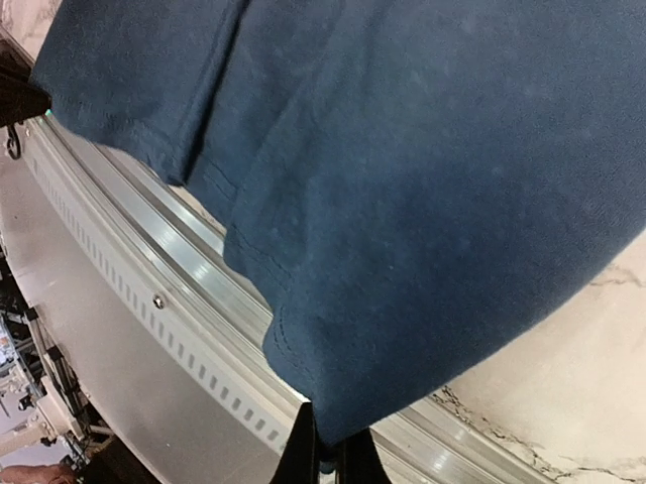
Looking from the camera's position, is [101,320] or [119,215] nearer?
[119,215]

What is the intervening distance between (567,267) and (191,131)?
0.14 meters

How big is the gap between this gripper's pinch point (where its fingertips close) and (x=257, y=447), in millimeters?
159

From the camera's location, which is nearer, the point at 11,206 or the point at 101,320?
the point at 101,320

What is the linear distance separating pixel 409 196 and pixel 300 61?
2.27 inches

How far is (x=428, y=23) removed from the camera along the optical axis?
8.1 cm

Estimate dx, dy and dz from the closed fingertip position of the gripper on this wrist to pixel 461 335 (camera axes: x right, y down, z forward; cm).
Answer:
(4.3, -2.3, 0.2)

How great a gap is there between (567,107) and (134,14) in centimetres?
16.8

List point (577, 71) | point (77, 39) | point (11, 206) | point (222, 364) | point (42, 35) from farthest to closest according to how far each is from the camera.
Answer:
1. point (11, 206)
2. point (42, 35)
3. point (222, 364)
4. point (77, 39)
5. point (577, 71)

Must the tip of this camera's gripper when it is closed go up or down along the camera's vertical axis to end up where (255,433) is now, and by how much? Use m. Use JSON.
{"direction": "down", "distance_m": 0.078}

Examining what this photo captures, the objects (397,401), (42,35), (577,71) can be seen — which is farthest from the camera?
(42,35)

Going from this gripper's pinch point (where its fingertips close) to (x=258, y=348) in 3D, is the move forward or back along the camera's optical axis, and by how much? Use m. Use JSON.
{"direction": "forward", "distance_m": 0.080}

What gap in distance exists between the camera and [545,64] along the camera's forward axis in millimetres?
70

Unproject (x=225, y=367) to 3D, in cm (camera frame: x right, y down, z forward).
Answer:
(-5.4, 7.7, 19.6)

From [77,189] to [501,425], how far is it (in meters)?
0.32

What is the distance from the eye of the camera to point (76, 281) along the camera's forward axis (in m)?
0.31

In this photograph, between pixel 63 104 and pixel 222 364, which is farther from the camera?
pixel 222 364

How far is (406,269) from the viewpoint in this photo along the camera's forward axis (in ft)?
0.33

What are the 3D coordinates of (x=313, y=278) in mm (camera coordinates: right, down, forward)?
(0, 13, 113)

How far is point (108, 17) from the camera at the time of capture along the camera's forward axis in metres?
0.12

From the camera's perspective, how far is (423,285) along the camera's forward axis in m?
0.10

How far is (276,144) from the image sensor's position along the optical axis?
0.380 feet

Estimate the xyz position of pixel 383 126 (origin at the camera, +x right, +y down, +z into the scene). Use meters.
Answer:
(0.020, -0.033, 0.096)

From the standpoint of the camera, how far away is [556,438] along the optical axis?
0.10m

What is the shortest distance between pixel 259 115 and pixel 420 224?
6.7 centimetres

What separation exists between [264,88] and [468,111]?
6.9 centimetres

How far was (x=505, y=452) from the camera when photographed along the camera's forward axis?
11.7cm
